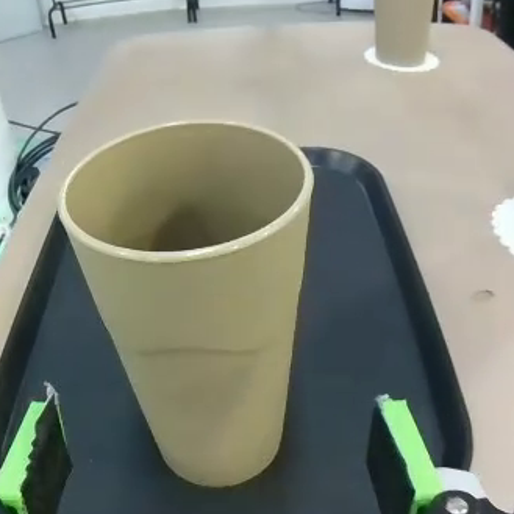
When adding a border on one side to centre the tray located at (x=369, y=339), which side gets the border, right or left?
right
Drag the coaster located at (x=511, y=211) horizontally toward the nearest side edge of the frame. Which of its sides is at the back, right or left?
left
